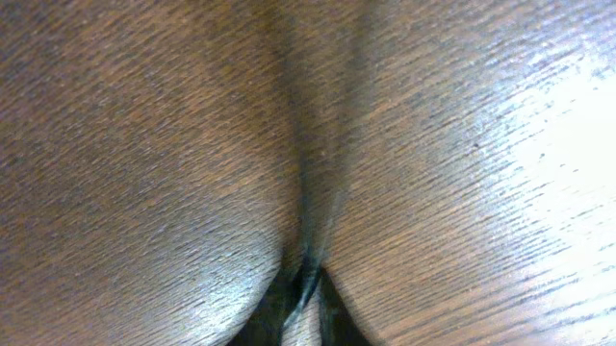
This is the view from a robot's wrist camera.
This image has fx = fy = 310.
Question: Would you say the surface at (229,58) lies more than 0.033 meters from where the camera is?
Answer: Yes.

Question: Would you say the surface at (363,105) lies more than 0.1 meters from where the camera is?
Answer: No.

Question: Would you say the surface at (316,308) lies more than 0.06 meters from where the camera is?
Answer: Yes.

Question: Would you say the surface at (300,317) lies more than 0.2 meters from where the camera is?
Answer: No.

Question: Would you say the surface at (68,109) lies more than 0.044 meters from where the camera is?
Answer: Yes.

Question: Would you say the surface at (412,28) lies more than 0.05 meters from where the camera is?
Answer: Yes.

